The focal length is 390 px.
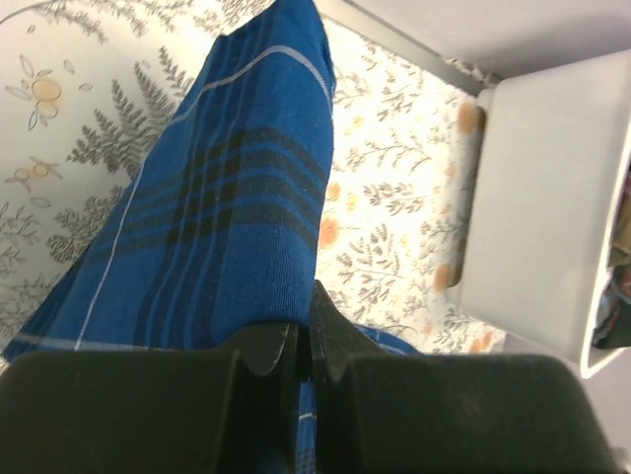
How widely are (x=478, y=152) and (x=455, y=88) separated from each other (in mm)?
100

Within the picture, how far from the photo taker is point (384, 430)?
0.096 feet

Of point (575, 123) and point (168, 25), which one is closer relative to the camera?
point (168, 25)

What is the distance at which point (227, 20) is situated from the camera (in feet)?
0.865

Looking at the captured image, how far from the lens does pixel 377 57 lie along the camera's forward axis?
360 mm

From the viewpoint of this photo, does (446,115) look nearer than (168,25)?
No

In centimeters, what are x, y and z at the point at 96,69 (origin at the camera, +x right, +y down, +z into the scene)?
(-12.2, -9.8, 22.0)

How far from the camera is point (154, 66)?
0.786ft

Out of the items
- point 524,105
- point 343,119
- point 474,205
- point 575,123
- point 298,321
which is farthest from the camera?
point 474,205

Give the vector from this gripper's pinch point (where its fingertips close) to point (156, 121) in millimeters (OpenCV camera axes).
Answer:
(-96, -94, 96)

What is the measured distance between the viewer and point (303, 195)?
13.2 centimetres

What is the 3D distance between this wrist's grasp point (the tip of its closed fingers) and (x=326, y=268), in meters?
0.217

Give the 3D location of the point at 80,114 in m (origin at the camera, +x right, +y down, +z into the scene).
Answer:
(-0.130, -0.072, 0.219)

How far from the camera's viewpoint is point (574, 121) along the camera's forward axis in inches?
15.19

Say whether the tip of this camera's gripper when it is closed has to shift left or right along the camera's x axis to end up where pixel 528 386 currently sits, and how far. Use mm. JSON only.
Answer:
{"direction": "right", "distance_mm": 20}

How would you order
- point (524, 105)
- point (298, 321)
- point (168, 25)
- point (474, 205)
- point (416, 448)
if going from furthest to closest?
point (474, 205) → point (524, 105) → point (168, 25) → point (298, 321) → point (416, 448)

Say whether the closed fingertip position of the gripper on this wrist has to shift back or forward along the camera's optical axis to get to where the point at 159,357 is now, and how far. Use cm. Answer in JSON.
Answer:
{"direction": "back", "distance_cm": 11.6}

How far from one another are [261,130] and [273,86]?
2.0cm

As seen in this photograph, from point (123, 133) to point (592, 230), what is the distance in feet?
1.352

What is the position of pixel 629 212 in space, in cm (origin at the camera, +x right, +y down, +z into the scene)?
(29.7, -2.6, 35.3)

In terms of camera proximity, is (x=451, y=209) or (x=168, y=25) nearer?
(x=168, y=25)

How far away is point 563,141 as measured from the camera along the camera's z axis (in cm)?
39.4

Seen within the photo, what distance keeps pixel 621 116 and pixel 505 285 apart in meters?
0.199

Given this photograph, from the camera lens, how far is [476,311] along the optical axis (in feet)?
1.568

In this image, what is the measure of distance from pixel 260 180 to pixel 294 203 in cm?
1.3

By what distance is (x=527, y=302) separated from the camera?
42.0 centimetres

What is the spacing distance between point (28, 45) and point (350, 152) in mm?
246
